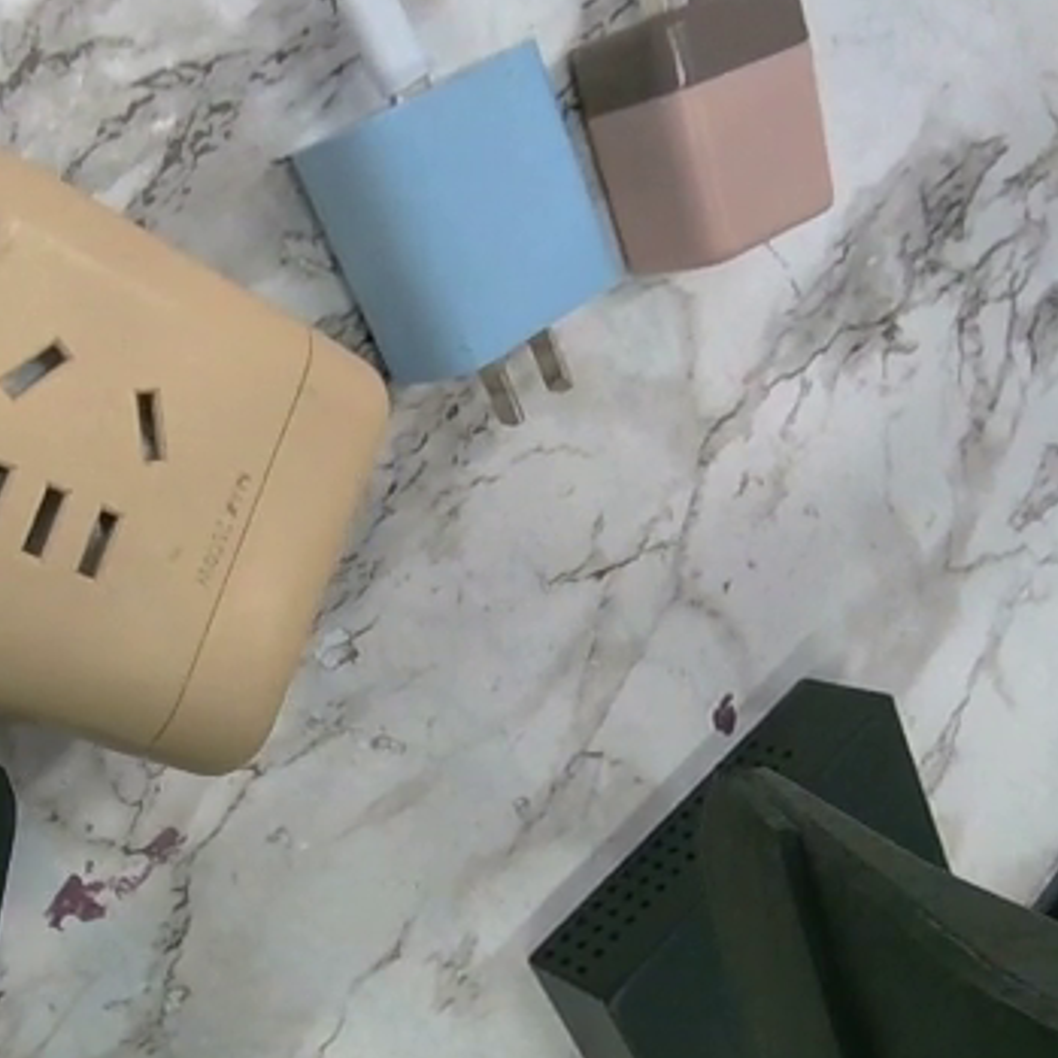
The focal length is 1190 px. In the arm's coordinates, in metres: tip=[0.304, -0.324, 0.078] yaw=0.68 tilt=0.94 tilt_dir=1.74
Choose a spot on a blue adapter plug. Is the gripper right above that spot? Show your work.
Blue adapter plug: at (465, 228)
Where the gripper would land: (177, 729)
Offset right in the image ≈ 0.037 m
Offset up in the image ≈ 0.081 m
Image right, in the arm's axes = (cos(yaw), sin(yaw)) = (cos(0.68), sin(0.68)) = (0.778, 0.629)
Image up, in the arm's axes = (-sin(yaw), cos(yaw)) = (-0.629, 0.778)
Move = offset right · image right + offset up · image up = 0.037 · (0.778, 0.629) + 0.081 · (-0.629, 0.778) = (-0.022, 0.086) m
New position = tip + move = (0.304, -0.324) + (-0.022, 0.086) = (0.282, -0.238) m
Distance to move = √((-0.022)² + 0.086²) = 0.089 m
Lined up (within 0.02 m)? 0.089 ≥ 0.02, so no
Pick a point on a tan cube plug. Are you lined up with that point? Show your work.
Tan cube plug: at (701, 98)
Where the gripper would land: (177, 729)
Offset right in the image ≈ 0.089 m
Offset up in the image ≈ 0.111 m
Image right, in the arm's axes = (cos(yaw), sin(yaw)) = (cos(0.68), sin(0.68)) = (0.778, 0.629)
Image up, in the arm's axes = (-sin(yaw), cos(yaw)) = (-0.629, 0.778)
Move = offset right · image right + offset up · image up = 0.089 · (0.778, 0.629) + 0.111 · (-0.629, 0.778) = (-0.001, 0.142) m
New position = tip + move = (0.304, -0.324) + (-0.001, 0.142) = (0.303, -0.182) m
Distance to move = √((-0.001)² + 0.142²) = 0.142 m
Lined up (within 0.02 m)? 0.142 ≥ 0.02, so no
